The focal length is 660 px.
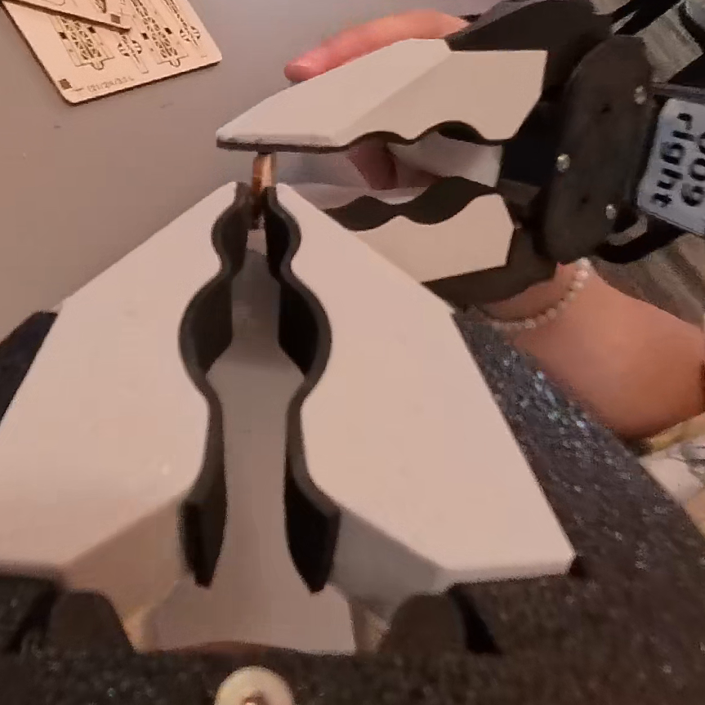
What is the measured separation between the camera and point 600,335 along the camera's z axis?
0.389m

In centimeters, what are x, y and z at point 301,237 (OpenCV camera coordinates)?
(-1.0, -2.1, 11.3)

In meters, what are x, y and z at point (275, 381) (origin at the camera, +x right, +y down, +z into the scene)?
(-0.033, 0.009, 0.260)

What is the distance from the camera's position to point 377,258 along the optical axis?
0.110 metres

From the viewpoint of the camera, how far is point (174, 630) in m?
0.207

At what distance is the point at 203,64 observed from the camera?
0.274 meters

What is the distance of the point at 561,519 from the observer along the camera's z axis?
0.249ft

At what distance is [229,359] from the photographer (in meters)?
0.247

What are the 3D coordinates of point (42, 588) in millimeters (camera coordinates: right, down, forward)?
(-30, 22, 63)

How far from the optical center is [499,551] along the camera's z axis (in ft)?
0.235

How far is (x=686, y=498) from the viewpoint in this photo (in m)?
0.322

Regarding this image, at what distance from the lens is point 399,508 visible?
0.074m
